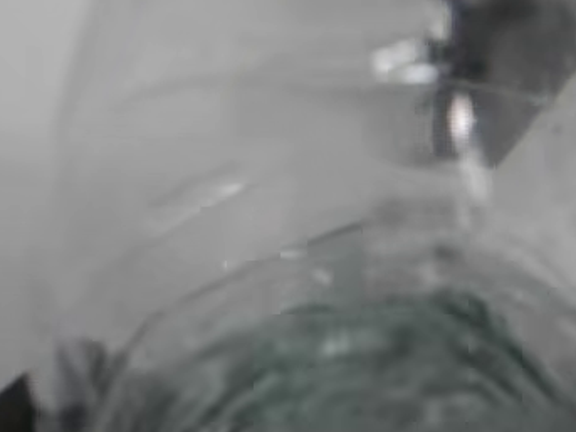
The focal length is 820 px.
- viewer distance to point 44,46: 27.2 cm
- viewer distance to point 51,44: 27.3 cm
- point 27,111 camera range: 25.0 cm
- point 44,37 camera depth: 27.5 cm
